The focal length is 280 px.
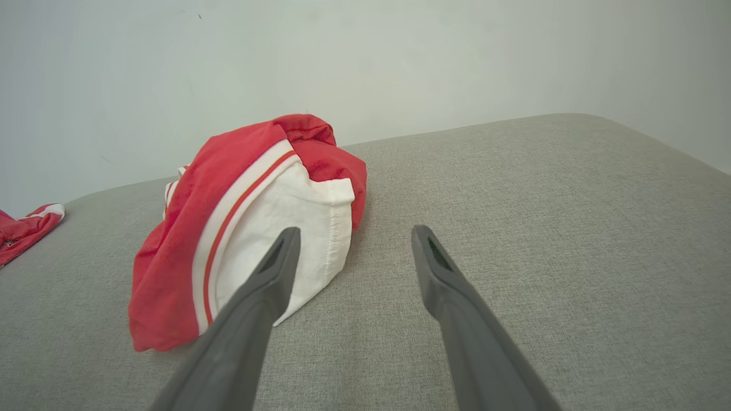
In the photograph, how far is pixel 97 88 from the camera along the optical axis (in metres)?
0.59

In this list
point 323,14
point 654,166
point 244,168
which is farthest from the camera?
point 323,14

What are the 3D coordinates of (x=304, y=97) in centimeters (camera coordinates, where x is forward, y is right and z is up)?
(59.0, -13.1, 27.5)

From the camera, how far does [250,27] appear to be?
1.711ft

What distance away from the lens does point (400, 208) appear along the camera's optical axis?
0.900ft

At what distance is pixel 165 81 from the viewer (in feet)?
1.91

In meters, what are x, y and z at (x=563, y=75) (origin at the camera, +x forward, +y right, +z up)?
(0.540, 0.394, 0.303)

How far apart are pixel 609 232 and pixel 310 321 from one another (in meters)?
0.24

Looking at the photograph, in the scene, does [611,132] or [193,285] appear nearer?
[193,285]

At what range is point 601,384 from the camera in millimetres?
144

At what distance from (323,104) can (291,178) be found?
0.47 meters

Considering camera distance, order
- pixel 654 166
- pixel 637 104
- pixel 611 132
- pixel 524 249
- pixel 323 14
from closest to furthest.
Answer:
1. pixel 524 249
2. pixel 654 166
3. pixel 611 132
4. pixel 323 14
5. pixel 637 104

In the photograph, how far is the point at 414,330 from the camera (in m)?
0.18

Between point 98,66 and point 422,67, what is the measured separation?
27.08 inches

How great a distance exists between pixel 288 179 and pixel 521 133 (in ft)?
1.15

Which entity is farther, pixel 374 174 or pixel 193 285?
pixel 374 174

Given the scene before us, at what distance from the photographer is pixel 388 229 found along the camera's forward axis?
25.5 centimetres

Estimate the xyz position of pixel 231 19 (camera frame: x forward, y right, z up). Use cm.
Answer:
(51.5, -25.4, 39.5)

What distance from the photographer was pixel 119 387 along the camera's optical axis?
19.1cm

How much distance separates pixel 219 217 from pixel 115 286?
0.18 metres

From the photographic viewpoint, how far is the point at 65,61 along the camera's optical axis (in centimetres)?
56.3

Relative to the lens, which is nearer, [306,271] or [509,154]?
[306,271]
